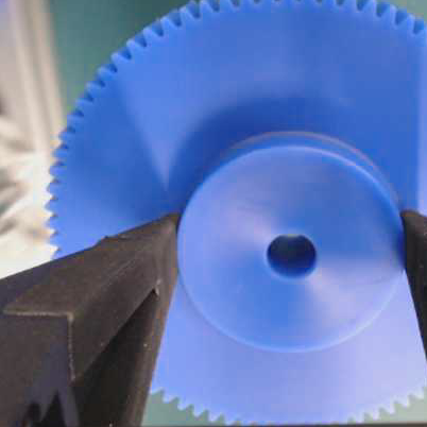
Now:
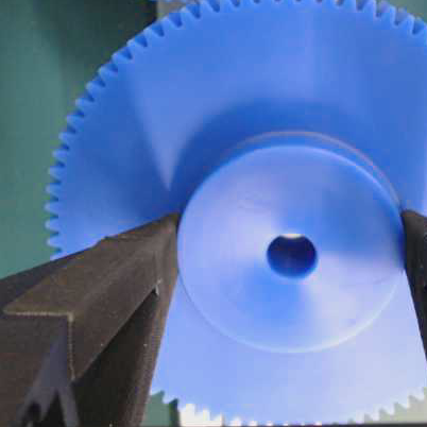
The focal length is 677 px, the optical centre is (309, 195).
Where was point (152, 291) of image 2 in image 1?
on the gripper
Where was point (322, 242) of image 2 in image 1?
moved
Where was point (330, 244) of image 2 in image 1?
moved
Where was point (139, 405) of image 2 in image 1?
on the gripper
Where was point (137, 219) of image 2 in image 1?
moved
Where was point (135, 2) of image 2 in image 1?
out of view
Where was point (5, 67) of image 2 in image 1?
out of view
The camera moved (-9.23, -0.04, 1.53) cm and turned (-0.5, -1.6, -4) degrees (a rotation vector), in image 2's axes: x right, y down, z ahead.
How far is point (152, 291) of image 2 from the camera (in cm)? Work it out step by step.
In image 1: it moves with the camera, so can't triangulate
Estimated depth: about 13.9 cm
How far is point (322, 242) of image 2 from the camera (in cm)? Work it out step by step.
In image 1: it moved, so can't triangulate
Estimated depth: about 15.6 cm
